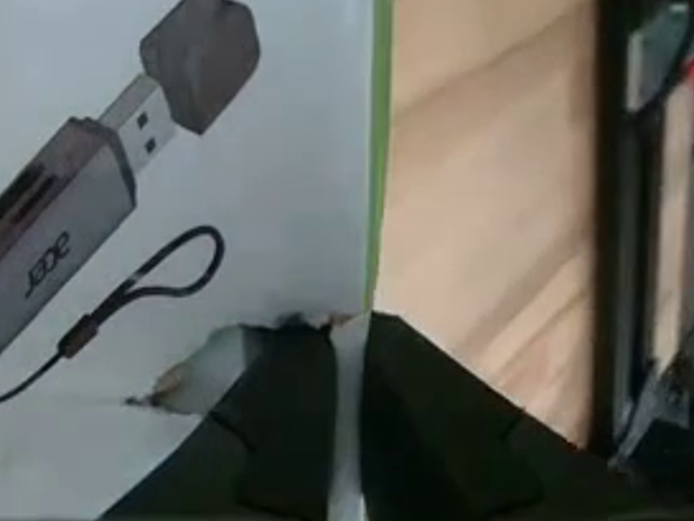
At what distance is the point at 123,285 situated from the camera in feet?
0.334

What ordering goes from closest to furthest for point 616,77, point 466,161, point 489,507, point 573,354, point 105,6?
point 489,507 < point 105,6 < point 466,161 < point 616,77 < point 573,354

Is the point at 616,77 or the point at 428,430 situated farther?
the point at 616,77

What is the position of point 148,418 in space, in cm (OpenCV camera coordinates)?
(-2.5, 2.0, 10.5)

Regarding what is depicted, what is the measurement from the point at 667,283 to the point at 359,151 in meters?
0.668

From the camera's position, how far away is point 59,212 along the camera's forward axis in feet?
0.329

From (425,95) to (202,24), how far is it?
29.4 centimetres

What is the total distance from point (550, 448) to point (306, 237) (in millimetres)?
40

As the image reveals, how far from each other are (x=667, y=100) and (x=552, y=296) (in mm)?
144

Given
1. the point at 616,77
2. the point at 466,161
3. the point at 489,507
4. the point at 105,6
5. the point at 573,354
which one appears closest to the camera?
the point at 489,507

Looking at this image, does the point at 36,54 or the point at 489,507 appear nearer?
the point at 489,507

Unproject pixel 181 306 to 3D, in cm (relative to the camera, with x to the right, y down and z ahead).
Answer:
(-2.1, 0.6, 10.2)

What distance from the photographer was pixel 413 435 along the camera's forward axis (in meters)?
0.078

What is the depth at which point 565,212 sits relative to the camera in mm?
533

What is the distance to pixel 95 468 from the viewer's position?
107mm

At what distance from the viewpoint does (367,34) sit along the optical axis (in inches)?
3.74

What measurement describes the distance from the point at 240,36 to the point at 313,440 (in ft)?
0.160

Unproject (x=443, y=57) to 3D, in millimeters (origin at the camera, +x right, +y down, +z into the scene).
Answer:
(44, -95, 384)

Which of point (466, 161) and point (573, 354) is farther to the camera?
point (573, 354)

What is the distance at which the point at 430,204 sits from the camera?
405 mm

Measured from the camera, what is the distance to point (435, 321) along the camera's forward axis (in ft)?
1.431

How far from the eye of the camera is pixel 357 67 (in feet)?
0.314
